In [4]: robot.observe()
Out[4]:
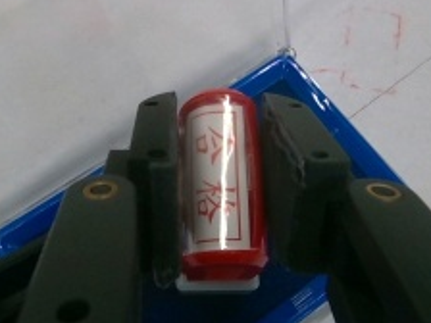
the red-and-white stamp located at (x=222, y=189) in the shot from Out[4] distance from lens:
0.102 metres
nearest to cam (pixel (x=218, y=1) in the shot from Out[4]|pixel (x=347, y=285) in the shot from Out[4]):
Pixel (x=347, y=285) in the shot from Out[4]
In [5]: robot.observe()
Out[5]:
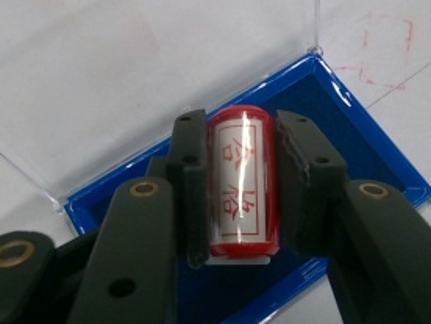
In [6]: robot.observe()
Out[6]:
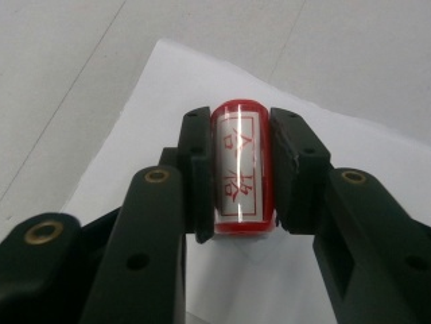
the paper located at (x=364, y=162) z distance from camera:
0.133 metres
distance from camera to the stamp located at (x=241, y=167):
0.101 metres
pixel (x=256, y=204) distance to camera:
0.100 metres
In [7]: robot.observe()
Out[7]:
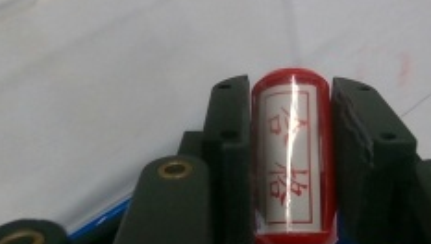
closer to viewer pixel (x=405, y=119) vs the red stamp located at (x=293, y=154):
The red stamp located at (x=293, y=154)
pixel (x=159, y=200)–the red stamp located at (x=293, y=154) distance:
0.041 metres
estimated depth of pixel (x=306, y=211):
0.096 metres
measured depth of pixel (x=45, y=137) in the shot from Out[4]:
0.169 metres
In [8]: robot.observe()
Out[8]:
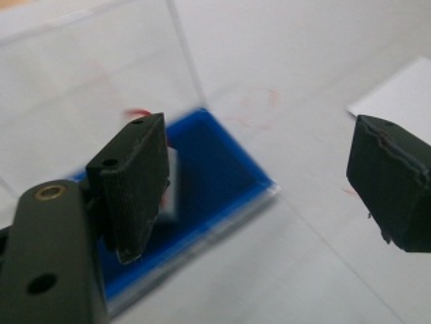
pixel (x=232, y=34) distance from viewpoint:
0.294 metres
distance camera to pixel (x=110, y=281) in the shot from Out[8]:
0.162 metres
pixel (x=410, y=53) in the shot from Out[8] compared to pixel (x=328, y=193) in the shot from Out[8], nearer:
Pixel (x=328, y=193) in the shot from Out[8]
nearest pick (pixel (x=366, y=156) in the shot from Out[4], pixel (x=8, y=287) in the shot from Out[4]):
Pixel (x=8, y=287) in the shot from Out[4]
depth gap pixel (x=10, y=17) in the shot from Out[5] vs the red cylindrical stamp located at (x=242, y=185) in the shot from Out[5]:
0.084 metres
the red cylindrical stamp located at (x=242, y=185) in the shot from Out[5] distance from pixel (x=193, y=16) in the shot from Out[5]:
0.121 metres
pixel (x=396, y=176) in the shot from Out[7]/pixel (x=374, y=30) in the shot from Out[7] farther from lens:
Pixel (x=374, y=30) in the shot from Out[7]
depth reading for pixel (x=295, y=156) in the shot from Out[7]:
0.100 metres
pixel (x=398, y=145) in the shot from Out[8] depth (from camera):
0.084 metres
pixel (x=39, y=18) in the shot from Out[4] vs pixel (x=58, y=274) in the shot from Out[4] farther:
Pixel (x=39, y=18) in the shot from Out[4]
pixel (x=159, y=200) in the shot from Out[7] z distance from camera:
0.072 metres
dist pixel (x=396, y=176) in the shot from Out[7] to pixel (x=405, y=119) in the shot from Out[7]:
0.120 metres
